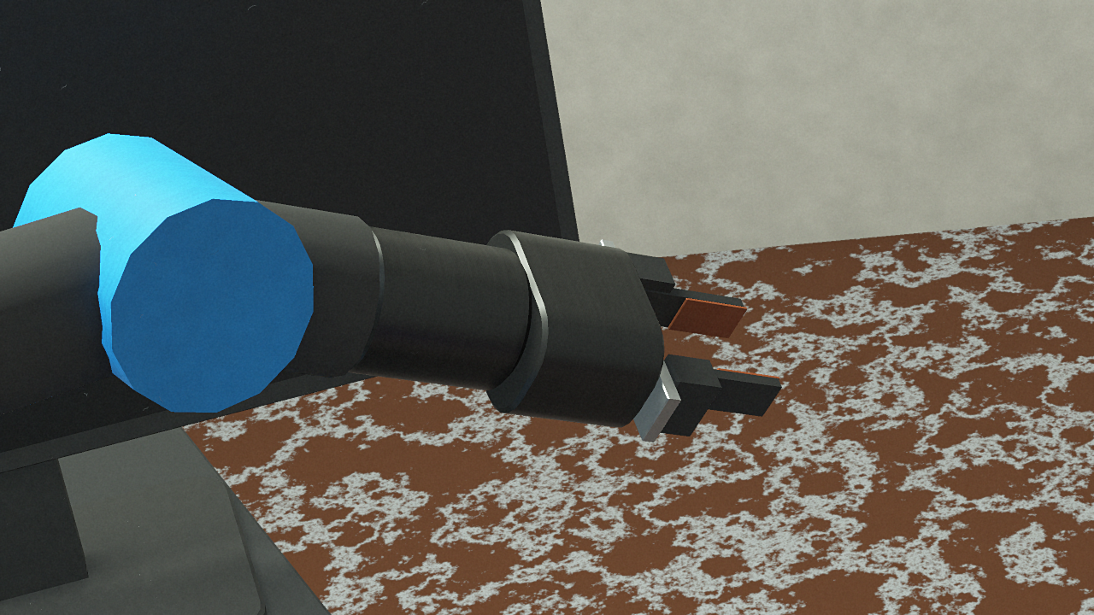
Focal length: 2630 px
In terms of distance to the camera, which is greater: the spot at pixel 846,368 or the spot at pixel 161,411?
The spot at pixel 846,368.
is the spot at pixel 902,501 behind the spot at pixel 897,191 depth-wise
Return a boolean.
False
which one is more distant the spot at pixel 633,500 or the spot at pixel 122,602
The spot at pixel 633,500.
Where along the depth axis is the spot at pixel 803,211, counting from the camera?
About 3.41 meters.
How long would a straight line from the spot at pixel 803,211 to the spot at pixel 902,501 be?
About 0.65 meters.
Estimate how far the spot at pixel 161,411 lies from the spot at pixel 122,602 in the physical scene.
About 0.10 meters.
